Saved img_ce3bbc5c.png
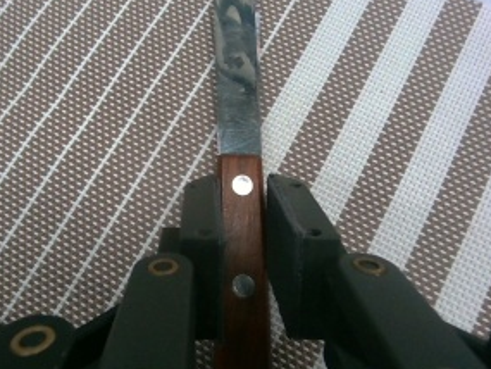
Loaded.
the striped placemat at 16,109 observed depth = 5 in
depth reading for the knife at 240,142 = 4 in
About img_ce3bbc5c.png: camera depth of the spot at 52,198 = 4 in
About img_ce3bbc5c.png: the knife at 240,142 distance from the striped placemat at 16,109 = 3 in
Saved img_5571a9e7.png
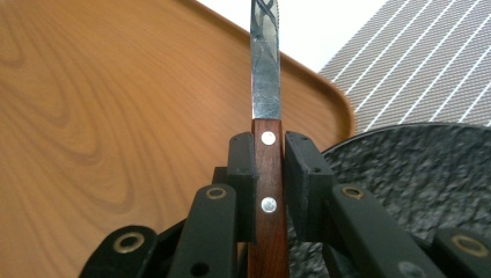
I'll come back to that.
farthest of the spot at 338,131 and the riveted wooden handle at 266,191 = the spot at 338,131
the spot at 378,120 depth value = 6 in
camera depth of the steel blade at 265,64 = 4 in
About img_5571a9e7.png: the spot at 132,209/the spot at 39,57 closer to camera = the spot at 132,209
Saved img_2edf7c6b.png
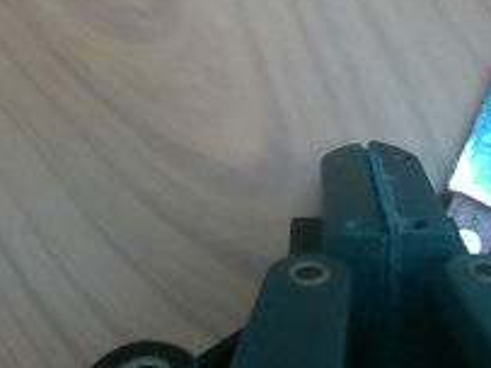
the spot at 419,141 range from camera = 4 in
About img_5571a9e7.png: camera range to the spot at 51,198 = 7 in
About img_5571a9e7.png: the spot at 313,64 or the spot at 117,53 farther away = the spot at 117,53
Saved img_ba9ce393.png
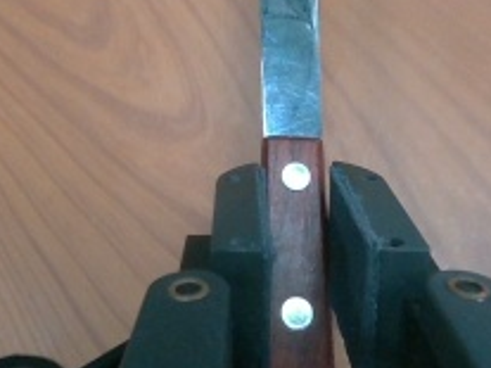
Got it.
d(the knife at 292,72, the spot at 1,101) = 4 in
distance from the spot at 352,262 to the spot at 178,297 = 1 in
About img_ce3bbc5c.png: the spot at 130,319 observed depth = 2 in
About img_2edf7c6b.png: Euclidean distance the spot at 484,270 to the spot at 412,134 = 2 in
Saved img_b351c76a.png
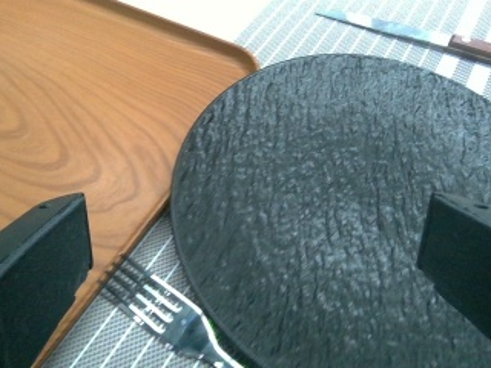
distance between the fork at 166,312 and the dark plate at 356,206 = 5 in
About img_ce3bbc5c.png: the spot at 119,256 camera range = 4 in
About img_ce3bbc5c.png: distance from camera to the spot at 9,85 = 5 in
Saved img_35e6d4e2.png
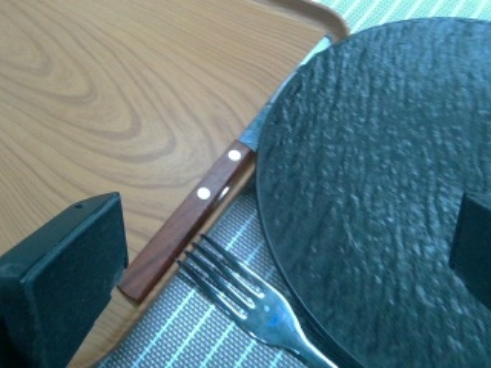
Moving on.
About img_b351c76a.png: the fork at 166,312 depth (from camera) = 7 in
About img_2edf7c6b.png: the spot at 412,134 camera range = 4 in
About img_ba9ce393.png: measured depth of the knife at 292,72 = 4 in
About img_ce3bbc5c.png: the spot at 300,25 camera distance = 5 in
